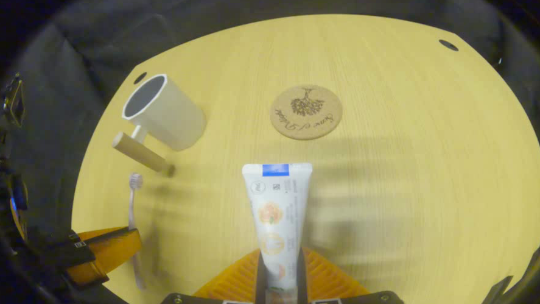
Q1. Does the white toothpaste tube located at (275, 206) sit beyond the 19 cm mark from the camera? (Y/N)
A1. N.

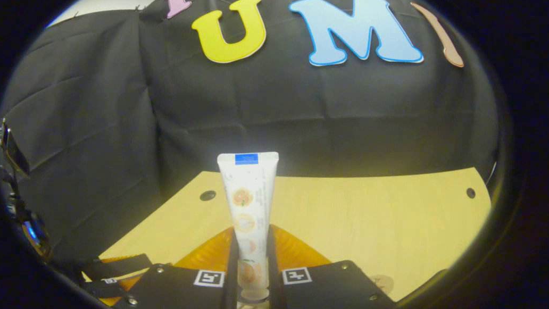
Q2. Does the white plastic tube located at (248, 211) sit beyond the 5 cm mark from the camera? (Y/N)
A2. Y.

